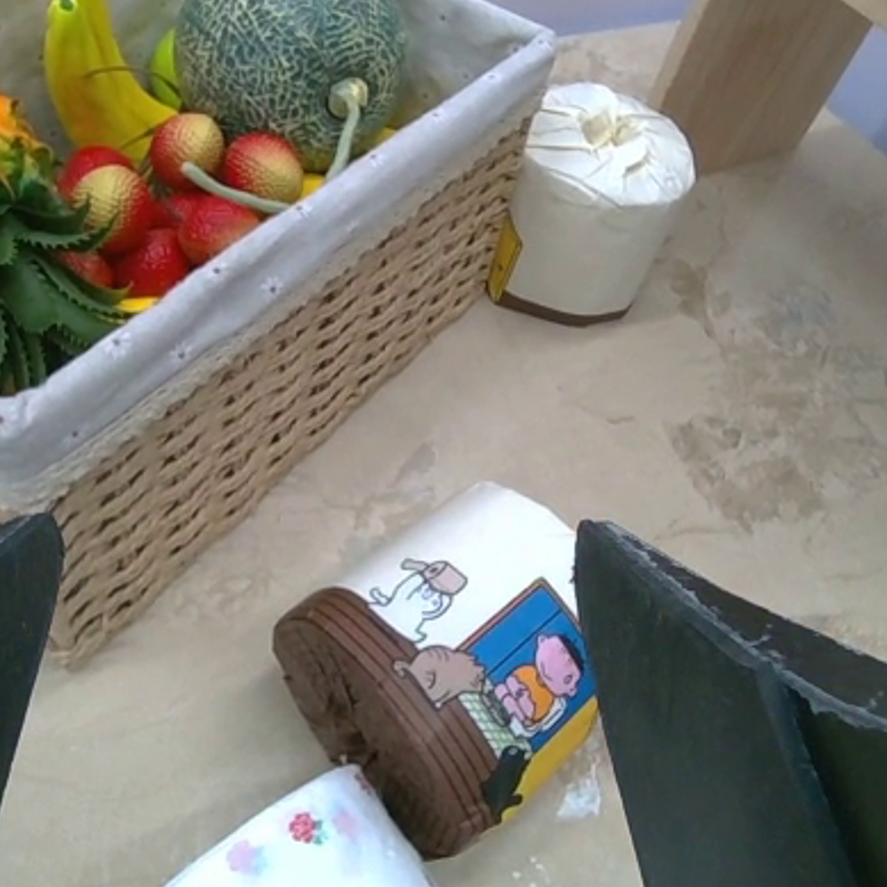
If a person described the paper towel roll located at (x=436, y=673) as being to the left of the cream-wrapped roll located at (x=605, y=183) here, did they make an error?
No

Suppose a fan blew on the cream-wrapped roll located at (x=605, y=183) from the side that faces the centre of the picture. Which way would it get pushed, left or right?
Right

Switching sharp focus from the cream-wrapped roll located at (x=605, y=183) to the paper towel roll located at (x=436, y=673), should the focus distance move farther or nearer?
Nearer

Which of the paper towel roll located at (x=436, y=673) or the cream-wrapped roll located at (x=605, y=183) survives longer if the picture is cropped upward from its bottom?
The cream-wrapped roll

